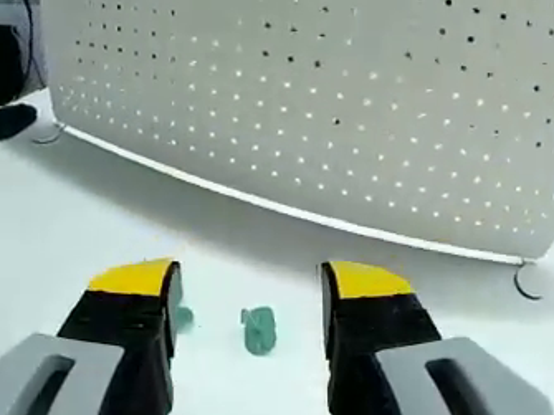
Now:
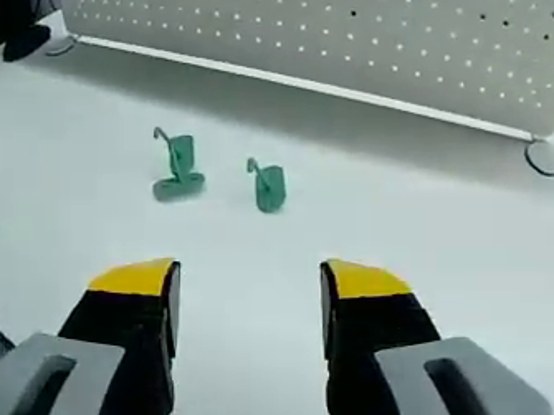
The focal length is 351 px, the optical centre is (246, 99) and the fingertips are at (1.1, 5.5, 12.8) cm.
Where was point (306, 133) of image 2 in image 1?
[293, 265]
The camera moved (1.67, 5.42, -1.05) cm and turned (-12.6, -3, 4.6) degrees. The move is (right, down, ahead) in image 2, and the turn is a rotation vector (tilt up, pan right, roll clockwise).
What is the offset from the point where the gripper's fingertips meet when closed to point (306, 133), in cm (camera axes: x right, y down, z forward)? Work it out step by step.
Same point in image 1: (293, 265)
Lens distortion: too large to triangulate
Estimated depth: about 34.5 cm
Right of the camera = (x - centre x) * depth / focal length = (306 - 246) * 34.5 / 351 = 5.9 cm
Down from the camera = (y - centre y) * depth / focal length = (133 - 99) * 34.5 / 351 = 3.3 cm
Offset = (right, down, depth) - fingertips = (5.9, 3.3, 34.5) - (1.1, 5.5, 12.8) = (4.8, -2.2, 21.7) cm
Between the fingers? no
